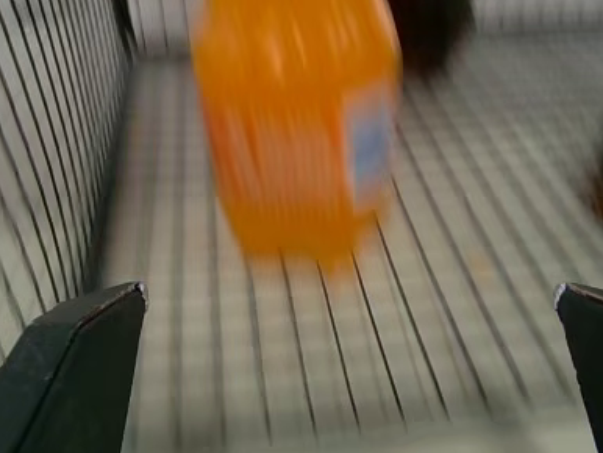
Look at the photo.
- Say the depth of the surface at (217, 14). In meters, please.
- The camera is 0.163m from the surface at (217, 14).
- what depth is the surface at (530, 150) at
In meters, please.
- That's 0.280m.
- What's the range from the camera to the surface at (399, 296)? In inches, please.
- About 8.3in.
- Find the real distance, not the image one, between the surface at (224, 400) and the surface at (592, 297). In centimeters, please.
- About 11.4cm, straight-line.
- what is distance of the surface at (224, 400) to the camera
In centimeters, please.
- Somewhere near 17.6cm.
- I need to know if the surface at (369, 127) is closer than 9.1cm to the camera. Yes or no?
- No.
